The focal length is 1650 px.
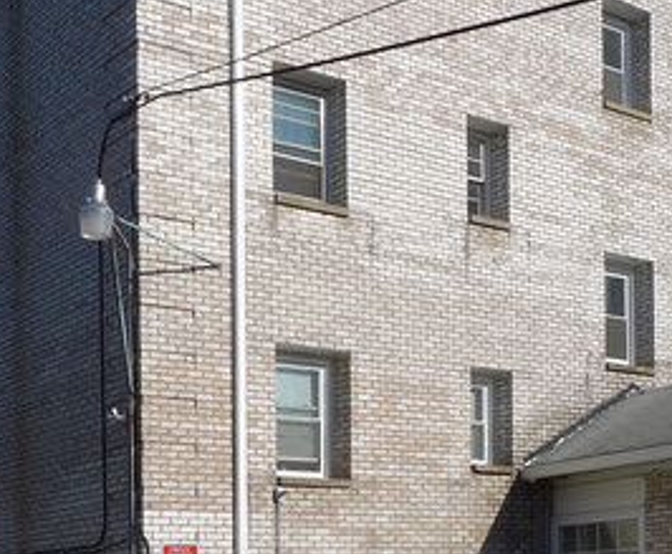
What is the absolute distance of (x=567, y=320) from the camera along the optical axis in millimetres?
20154

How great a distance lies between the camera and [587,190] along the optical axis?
2066 cm

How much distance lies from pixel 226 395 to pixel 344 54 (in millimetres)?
4068

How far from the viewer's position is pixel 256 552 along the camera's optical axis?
16.6 metres

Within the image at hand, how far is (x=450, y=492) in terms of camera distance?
1856cm

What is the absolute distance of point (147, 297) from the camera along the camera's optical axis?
16.0 m

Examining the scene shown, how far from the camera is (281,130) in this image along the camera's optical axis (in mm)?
17712

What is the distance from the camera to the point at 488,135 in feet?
65.2

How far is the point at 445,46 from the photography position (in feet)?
62.8

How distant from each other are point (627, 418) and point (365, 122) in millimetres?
4720

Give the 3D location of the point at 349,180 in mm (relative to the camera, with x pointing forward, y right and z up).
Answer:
(17888, 149, 1040)

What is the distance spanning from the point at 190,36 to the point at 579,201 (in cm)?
607

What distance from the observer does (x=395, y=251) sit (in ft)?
59.9

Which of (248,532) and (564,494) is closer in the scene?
(248,532)

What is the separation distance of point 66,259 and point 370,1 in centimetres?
444

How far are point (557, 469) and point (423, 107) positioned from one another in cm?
435

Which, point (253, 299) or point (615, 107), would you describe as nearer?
point (253, 299)

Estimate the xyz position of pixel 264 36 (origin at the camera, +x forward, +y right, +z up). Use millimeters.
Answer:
(17320, -757, 2529)

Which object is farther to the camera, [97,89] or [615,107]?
[615,107]

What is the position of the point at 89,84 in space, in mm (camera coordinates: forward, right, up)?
(17154, -2578, 2008)

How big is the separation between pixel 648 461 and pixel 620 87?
5944 millimetres
